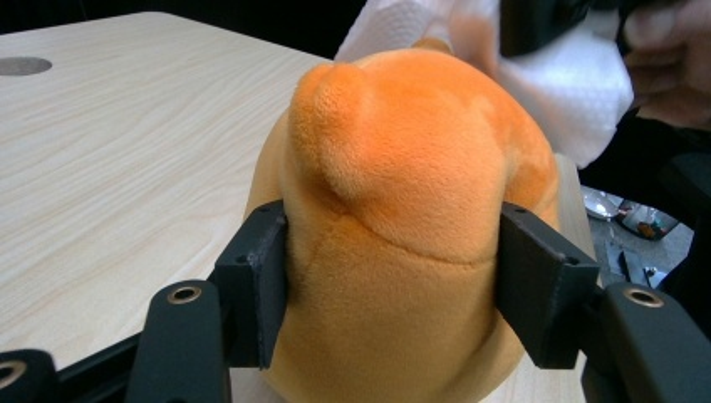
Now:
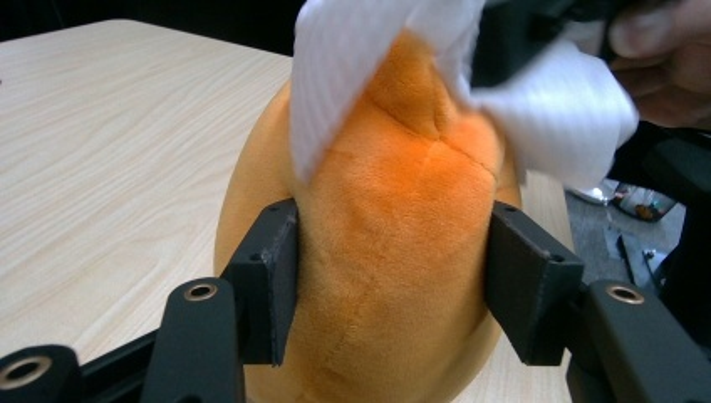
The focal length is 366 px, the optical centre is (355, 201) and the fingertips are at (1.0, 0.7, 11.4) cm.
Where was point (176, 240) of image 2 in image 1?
[228, 219]
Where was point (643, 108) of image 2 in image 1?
[657, 106]
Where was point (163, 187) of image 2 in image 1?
[211, 170]
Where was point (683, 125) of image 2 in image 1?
[694, 125]
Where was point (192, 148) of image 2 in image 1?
[235, 136]
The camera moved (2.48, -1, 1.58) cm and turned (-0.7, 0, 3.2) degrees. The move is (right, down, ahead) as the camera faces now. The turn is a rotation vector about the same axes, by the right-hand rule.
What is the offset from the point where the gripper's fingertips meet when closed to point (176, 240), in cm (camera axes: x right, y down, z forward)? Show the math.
Match in image 1: (228, 219)
Lens distortion: small
Corrected for the turn = (228, 219) rotated by (0.7, 0, -3.2) degrees = (229, 222)
Shift in x = 229 - 176 = 53 px
Pixels from centre = 229 - 355 = -126 px
Depth = (focal length · move right - pixels from centre · move ahead) / shift = (366 · 2.48 - (-126) · 1.58) / 53 = (907.68 - (-199.08)) / 53 = 1106.76 / 53 = 20.9 cm
Right of the camera = (x - centre x) · depth / focal length = (176 - 355) · 20.9 / 366 = -10.2 cm
Down from the camera = (y - centre y) · depth / focal length = (240 - 201) · 20.9 / 366 = 2.2 cm
Offset = (right, down, depth) - fingertips = (-10.2, 2.2, 20.9) - (1.0, 0.7, 11.4) = (-11.2, 1.5, 9.5) cm
Would closing now pinch that exact spot? no
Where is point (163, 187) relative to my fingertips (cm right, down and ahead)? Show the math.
Match in image 1: (211, 170)
Lens distortion: small
Corrected for the turn = (211, 170) rotated by (0.7, 0, -3.2) degrees = (209, 174)
Shift in x = 209 - 163 = 46 px
Pixels from centre = 209 - 355 = -146 px
Depth = (focal length · move right - pixels from centre · move ahead) / shift = (366 · 2.48 - (-146) · 1.58) / 46 = (907.68 - (-230.68)) / 46 = 1138.36 / 46 = 24.7 cm
Right of the camera = (x - centre x) · depth / focal length = (163 - 355) · 24.7 / 366 = -13.0 cm
Down from the camera = (y - centre y) · depth / focal length = (187 - 201) · 24.7 / 366 = -0.9 cm
Offset = (right, down, depth) - fingertips = (-13.0, -0.9, 24.7) - (1.0, 0.7, 11.4) = (-14.0, -1.6, 13.3) cm
Would closing now pinch that exact spot? no
